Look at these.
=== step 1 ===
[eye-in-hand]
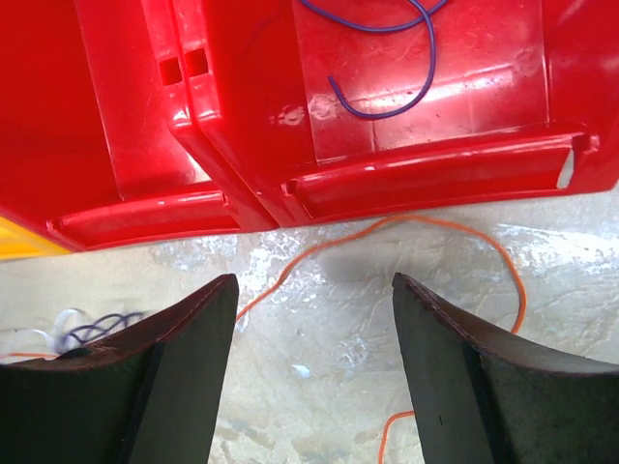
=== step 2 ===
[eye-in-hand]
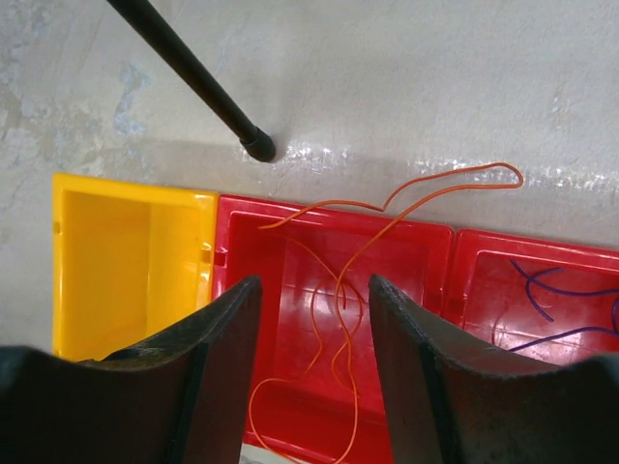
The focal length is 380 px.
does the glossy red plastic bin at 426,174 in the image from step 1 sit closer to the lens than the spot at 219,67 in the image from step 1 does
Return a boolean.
False
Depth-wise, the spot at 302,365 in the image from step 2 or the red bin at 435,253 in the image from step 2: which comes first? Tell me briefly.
That's the red bin at 435,253 in the image from step 2.
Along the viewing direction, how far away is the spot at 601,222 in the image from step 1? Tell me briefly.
I'd estimate 15.1 centimeters.
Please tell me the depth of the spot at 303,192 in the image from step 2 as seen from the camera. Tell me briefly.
I'd estimate 26.9 centimeters.
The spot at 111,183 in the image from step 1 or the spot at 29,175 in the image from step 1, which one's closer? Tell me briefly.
The spot at 29,175 in the image from step 1 is closer to the camera.
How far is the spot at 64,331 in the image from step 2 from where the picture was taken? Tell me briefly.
The depth is 25.2 centimeters.
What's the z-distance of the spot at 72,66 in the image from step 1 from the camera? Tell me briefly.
Close to 19.8 centimeters.
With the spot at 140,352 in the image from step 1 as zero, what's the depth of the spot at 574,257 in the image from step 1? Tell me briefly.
By about 8.4 centimeters.
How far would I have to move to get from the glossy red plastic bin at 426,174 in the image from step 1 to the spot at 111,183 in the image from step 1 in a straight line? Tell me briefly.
Roughly 17.5 centimeters in a straight line.
